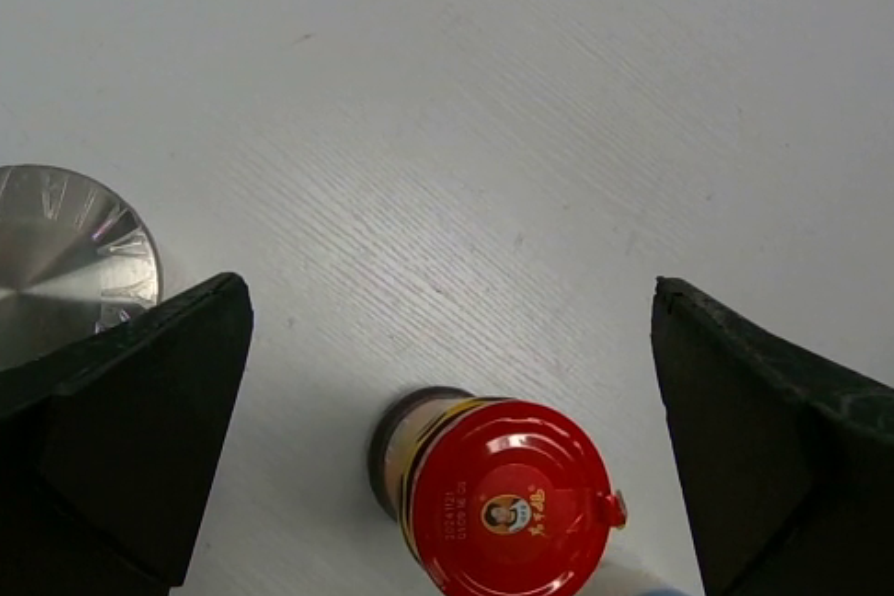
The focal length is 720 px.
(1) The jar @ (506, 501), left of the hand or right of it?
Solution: Hmm, right.
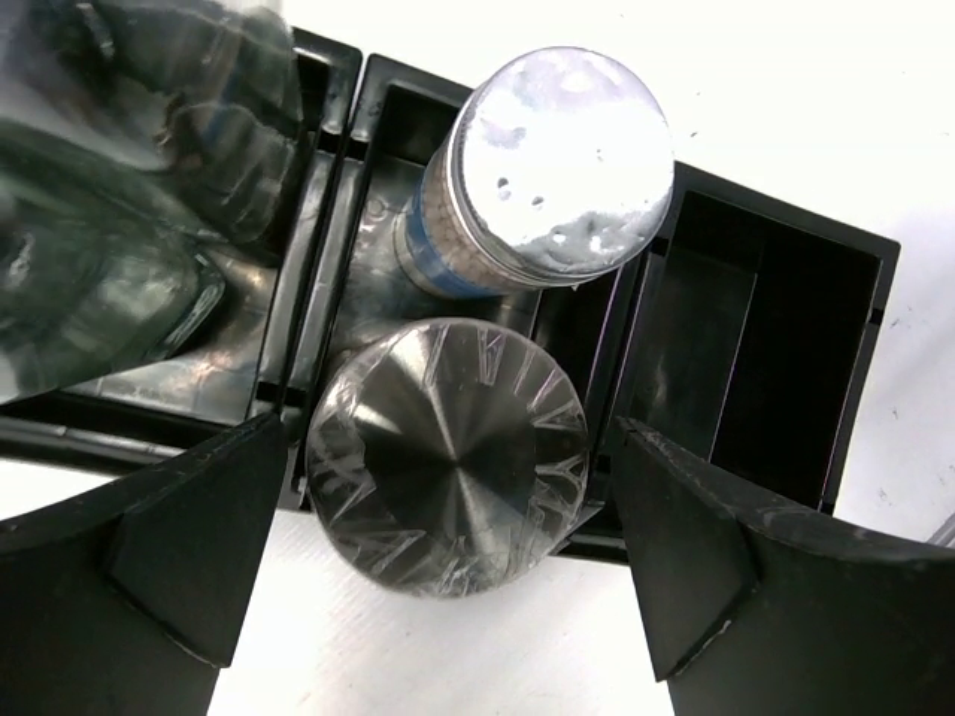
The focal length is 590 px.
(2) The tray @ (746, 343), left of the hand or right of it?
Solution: Hmm, right.
